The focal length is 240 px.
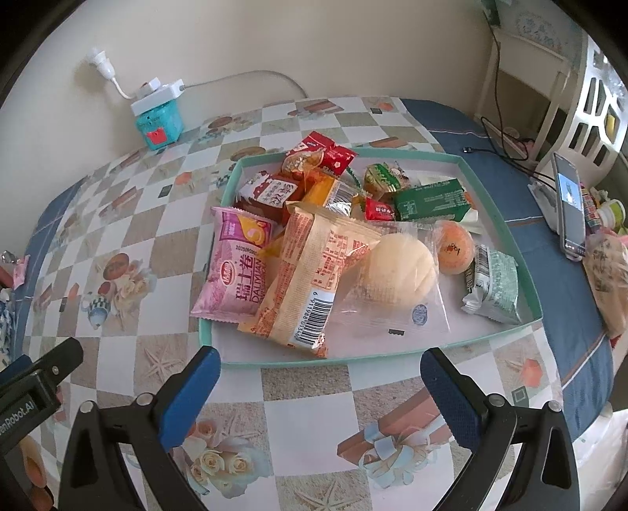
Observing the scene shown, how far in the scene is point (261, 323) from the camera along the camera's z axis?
0.153m

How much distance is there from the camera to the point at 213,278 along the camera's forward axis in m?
0.160

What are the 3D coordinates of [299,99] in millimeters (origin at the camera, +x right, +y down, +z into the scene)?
(-37, -361, 396)

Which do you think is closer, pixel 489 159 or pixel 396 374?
pixel 396 374

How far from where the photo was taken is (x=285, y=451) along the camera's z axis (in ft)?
0.460

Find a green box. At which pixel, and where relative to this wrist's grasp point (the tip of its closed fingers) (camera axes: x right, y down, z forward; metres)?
[428, 201], offset (0.102, -0.107, 0.072)

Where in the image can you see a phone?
[569, 204]

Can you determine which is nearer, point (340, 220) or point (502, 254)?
point (340, 220)

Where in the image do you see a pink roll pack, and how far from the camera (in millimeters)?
[236, 263], 169 millimeters

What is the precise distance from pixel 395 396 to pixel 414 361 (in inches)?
1.25

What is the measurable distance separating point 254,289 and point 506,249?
0.252 m

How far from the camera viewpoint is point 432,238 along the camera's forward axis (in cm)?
16.2

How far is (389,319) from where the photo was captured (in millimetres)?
183

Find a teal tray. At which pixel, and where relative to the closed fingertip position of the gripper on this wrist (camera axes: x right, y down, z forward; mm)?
(507, 240), offset (200, -75, 68)

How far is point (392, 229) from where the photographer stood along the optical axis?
0.171 meters

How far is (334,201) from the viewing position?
18.4 centimetres

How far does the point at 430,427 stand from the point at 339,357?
92 mm

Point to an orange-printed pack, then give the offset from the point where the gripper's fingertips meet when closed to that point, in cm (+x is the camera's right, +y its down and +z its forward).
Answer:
(310, 271), offset (-0.5, -3.9, 1.2)

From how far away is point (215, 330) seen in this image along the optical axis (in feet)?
0.611

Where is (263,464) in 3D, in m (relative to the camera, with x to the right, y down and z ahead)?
(-0.040, 0.137, 0.135)

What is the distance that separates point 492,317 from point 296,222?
0.183 m

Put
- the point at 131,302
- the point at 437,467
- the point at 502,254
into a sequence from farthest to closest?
the point at 131,302 > the point at 502,254 > the point at 437,467
